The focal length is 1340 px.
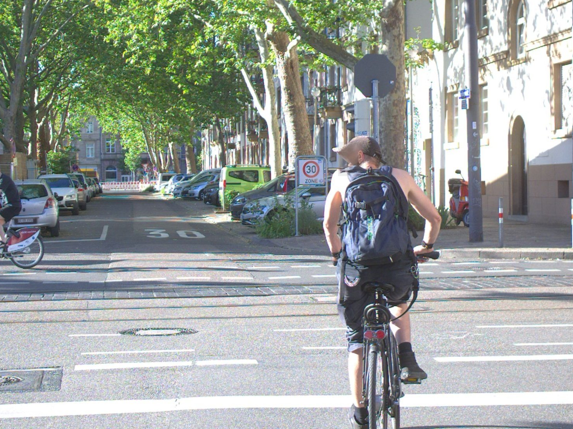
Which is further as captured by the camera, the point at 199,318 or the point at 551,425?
the point at 199,318

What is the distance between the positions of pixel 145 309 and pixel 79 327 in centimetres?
215

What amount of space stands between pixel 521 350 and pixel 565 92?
2179 centimetres

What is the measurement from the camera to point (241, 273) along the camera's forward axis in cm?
2201

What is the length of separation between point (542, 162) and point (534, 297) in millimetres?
18192

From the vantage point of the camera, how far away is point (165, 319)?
15.1 m

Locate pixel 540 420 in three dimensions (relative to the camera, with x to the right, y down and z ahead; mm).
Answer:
(1634, 1323, 8657)

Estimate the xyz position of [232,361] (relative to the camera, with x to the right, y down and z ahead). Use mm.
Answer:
(-454, 1233, 11265)

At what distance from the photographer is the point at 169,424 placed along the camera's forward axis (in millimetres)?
8435

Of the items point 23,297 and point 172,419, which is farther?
point 23,297

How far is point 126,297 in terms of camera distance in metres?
18.1

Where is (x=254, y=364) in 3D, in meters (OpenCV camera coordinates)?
(-0.27, 1.24, 11.14)

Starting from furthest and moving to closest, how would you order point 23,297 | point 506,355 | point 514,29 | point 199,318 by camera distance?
point 514,29, point 23,297, point 199,318, point 506,355

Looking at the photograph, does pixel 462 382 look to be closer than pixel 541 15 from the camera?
Yes

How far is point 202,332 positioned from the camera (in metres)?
13.5

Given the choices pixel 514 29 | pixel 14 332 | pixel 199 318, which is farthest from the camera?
pixel 514 29

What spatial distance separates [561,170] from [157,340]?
72.6ft

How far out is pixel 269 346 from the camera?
12.4m

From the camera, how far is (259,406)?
358 inches

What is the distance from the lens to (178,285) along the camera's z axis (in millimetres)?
19973

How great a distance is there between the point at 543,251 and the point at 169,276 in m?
7.72

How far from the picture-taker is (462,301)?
16.7 m

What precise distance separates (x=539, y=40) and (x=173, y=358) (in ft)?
82.8
